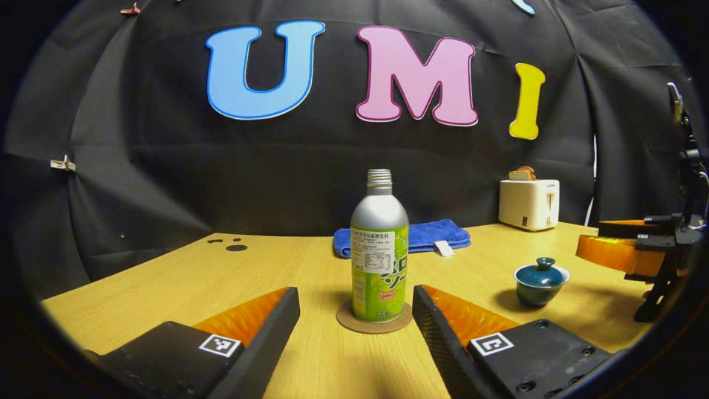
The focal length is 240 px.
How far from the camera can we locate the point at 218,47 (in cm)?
40.7

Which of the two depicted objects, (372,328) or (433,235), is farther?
(433,235)

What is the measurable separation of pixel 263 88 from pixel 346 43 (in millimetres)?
235

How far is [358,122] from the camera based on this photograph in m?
0.520

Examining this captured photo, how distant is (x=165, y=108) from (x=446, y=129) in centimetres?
75.6

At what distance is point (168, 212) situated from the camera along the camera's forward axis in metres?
0.513

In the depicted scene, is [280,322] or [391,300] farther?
[391,300]

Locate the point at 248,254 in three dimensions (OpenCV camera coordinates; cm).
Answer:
(-23.3, 14.2, 47.8)

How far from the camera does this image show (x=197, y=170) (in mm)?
512

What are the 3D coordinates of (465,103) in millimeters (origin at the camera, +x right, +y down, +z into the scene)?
(290, -277, 523)

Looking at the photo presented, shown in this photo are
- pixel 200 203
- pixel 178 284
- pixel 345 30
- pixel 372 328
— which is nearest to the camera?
pixel 372 328

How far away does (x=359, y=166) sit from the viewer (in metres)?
0.559

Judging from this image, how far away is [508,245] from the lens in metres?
0.480

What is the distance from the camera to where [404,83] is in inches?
19.47

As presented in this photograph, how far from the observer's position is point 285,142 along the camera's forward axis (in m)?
0.520

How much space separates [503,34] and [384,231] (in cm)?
79.7

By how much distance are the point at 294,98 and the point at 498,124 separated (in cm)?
55.8
